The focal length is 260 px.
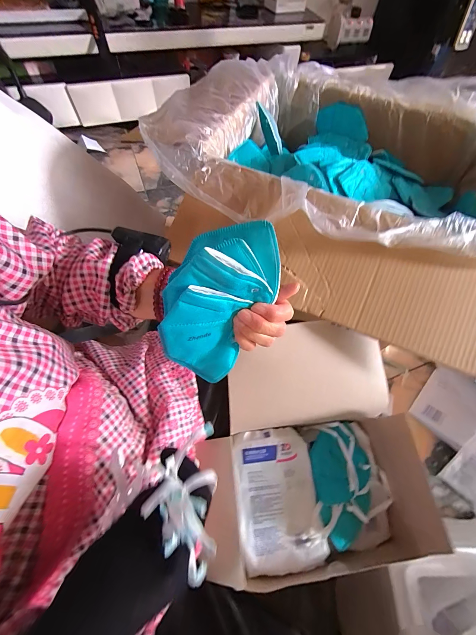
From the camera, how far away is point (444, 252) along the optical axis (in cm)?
38.8

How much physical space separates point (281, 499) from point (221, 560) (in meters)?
0.115

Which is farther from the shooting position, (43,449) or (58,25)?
(58,25)

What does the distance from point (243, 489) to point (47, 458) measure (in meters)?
0.291

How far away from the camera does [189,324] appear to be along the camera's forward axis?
25.1 centimetres

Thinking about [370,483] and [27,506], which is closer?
[27,506]

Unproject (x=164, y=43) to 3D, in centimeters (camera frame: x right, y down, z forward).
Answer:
(-34.9, -129.3, 121.5)

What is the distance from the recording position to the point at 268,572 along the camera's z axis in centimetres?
37.1

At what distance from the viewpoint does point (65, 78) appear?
1.156 meters

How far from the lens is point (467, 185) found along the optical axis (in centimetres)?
59.1

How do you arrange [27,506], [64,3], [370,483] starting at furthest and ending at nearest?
[64,3], [370,483], [27,506]

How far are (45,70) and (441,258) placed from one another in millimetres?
1695

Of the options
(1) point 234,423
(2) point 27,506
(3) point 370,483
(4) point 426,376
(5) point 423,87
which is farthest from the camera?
(4) point 426,376

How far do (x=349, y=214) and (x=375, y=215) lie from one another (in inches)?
1.59

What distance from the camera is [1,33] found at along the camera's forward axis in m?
1.015

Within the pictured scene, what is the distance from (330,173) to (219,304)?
0.435m

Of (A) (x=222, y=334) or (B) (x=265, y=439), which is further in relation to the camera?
(B) (x=265, y=439)

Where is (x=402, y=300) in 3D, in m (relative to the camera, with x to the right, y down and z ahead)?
(0.256, -0.027, 0.400)

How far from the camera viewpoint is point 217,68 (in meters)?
0.666

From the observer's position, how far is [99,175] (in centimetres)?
65.8

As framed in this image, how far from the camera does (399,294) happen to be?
401 millimetres

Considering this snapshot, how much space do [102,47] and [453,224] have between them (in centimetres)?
151.5

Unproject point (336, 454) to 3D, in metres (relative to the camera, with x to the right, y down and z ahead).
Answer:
(0.173, 0.239, 0.451)
